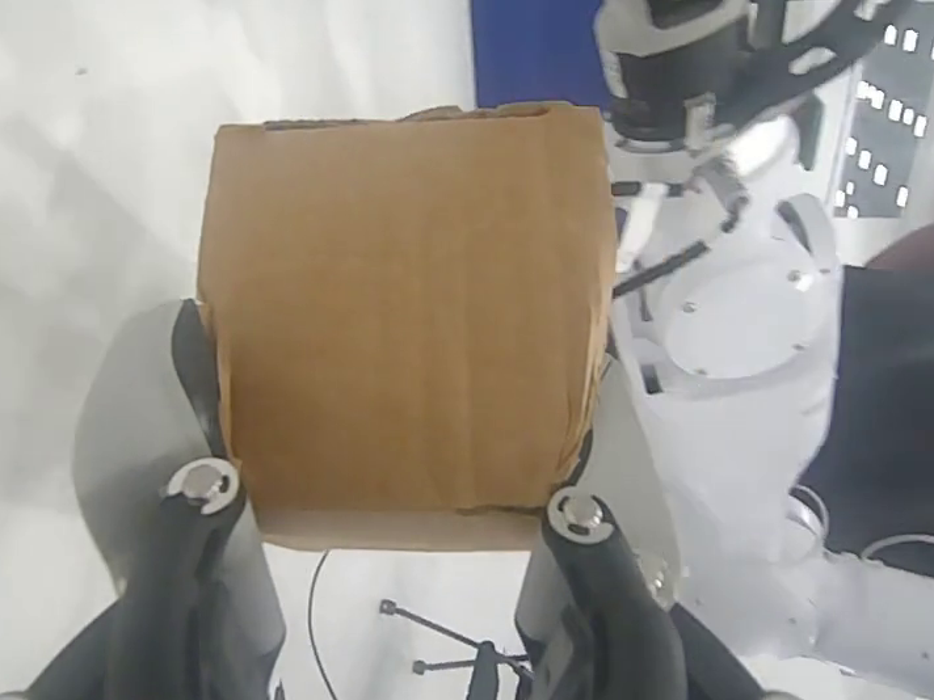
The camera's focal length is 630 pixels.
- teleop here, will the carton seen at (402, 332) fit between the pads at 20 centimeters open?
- Yes.
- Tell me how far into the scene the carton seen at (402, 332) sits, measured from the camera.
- Somewhere near 11.3 centimeters.
